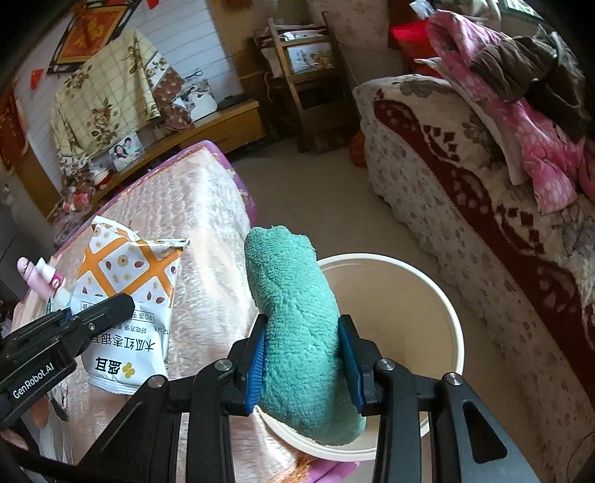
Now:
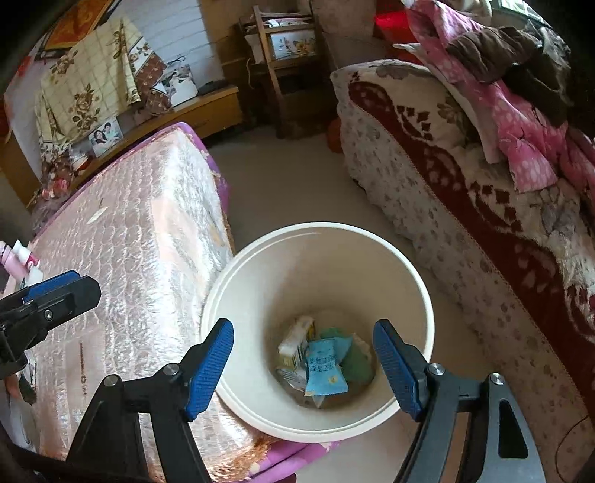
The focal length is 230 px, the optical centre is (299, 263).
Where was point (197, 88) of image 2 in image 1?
[217, 102]
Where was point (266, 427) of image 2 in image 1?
[308, 448]
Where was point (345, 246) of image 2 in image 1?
[382, 276]
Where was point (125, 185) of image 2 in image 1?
[155, 209]
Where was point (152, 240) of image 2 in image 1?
[195, 276]
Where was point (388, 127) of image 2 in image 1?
[415, 147]
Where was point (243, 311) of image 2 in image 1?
hidden
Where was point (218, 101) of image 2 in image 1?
[239, 116]
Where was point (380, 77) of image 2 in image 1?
[405, 95]
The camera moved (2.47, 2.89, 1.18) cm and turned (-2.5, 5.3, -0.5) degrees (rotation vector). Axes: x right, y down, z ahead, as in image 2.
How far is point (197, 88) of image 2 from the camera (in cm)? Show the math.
Match in image 1: (217, 102)
Lens distortion: too large to triangulate
Depth by eye: about 113.4 cm
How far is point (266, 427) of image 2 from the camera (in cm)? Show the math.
Match in image 1: (308, 448)
Lens distortion: too large to triangulate
Depth by eye: about 17.9 cm
